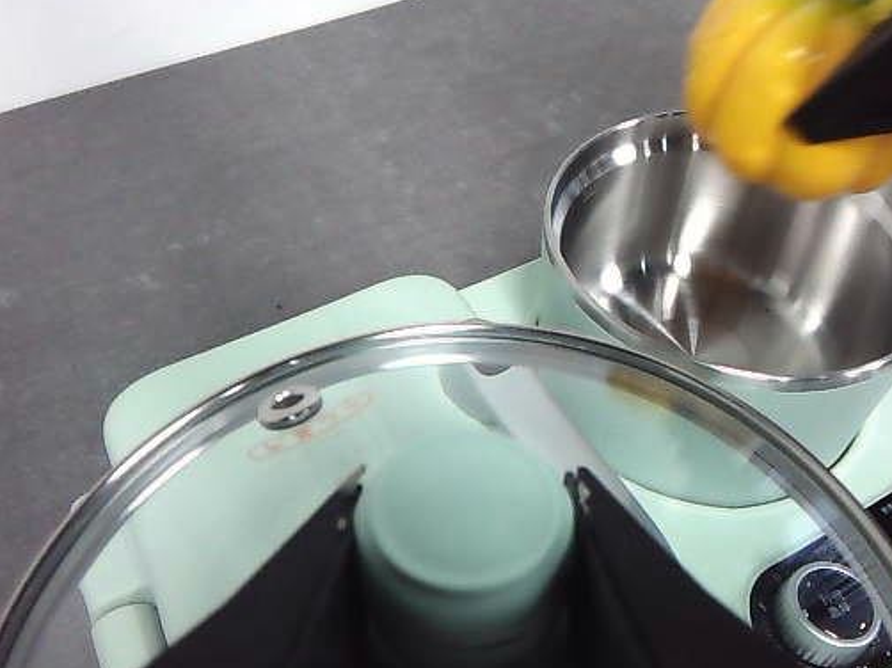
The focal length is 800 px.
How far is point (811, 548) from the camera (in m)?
0.316
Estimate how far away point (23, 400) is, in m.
0.441
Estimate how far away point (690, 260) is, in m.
0.408
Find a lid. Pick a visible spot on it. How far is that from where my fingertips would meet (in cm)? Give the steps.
Where the fingertips would meet: at (472, 501), depth ≈ 12.3 cm
Lid: at (400, 510), depth ≈ 10.6 cm
Forward = object depth - fingertip depth = 10.6 - 12.3 = -1.7 cm
Right of the fingertips ≈ -1.0 cm
Down from the fingertips ≈ -0.3 cm
Total distance = √(forward² + right² + down²) = √((-1.7)² + (-1.0)² + (-0.3)²) = 2.0 cm
